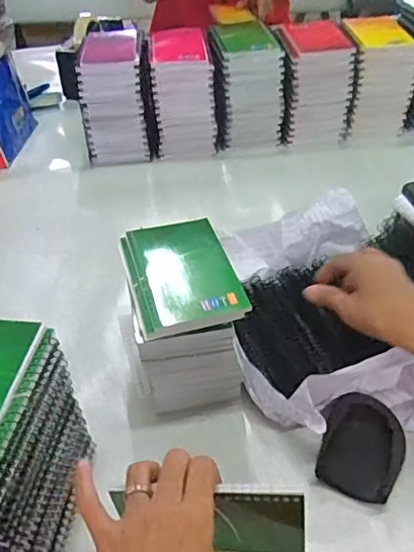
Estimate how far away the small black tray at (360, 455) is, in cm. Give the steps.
Opposite edges: (361, 393), (361, 502)
Actual size ≈ 9.5 cm
Size in the image = 502 - 393 = 109 px
Focal length ≈ 580 px
Depth = focal length · actual size / size in the image = 580 · 9.5 / 109 = 50.6 cm
